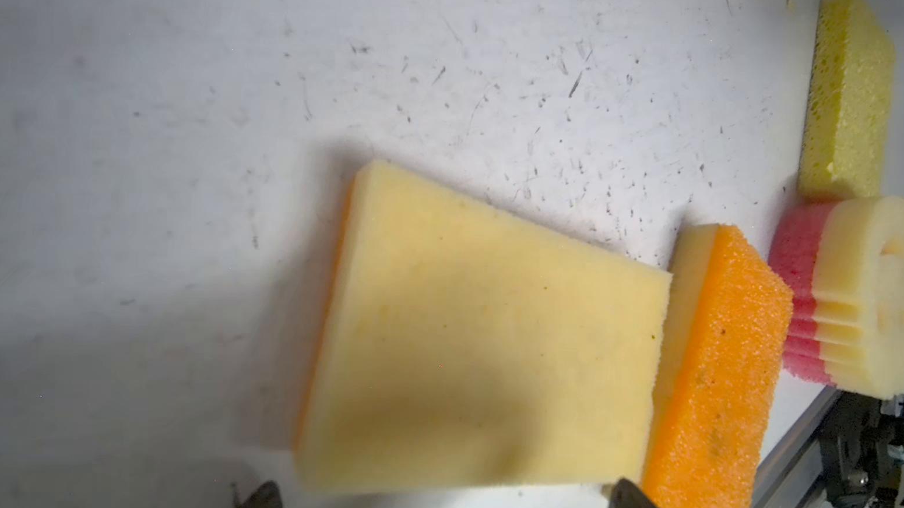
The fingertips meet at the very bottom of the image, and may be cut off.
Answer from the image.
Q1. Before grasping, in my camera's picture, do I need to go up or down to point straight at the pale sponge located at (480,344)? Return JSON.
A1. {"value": "up"}

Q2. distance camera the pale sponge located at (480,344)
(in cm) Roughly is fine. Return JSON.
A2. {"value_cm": 10}

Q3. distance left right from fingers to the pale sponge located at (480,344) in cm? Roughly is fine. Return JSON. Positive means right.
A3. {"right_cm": 1}

